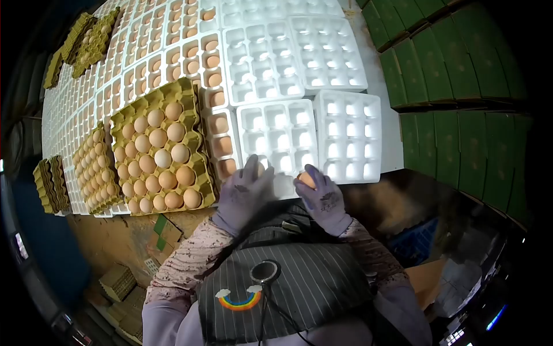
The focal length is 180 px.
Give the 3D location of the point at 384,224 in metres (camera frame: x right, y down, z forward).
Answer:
(1.057, 0.495, 1.313)

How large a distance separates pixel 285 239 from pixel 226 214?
0.141 metres

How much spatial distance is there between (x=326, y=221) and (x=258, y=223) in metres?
0.154

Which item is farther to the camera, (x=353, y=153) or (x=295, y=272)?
(x=353, y=153)

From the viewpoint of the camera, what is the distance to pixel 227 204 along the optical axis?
32.7 cm

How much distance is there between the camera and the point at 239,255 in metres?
0.285

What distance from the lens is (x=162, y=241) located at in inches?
56.95

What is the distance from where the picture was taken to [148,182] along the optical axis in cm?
34.5

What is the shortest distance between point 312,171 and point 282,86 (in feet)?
0.823

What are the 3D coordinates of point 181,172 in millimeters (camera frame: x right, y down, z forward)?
(-182, 4, 337)

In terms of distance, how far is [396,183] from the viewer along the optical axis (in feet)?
4.378

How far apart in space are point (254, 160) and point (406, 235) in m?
1.779

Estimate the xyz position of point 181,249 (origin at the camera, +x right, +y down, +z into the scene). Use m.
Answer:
(-0.168, 0.152, 0.287)

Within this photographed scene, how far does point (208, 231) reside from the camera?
306 mm

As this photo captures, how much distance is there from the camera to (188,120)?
33.3cm

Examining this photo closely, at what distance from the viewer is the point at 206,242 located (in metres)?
0.296

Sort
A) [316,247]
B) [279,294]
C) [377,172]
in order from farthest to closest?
[377,172] > [316,247] > [279,294]

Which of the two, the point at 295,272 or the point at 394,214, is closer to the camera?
the point at 295,272

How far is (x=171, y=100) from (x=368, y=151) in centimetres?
54.2

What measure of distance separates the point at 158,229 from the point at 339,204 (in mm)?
1693

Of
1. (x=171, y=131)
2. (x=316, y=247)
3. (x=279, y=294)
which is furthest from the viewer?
(x=171, y=131)

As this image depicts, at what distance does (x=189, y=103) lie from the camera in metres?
0.342
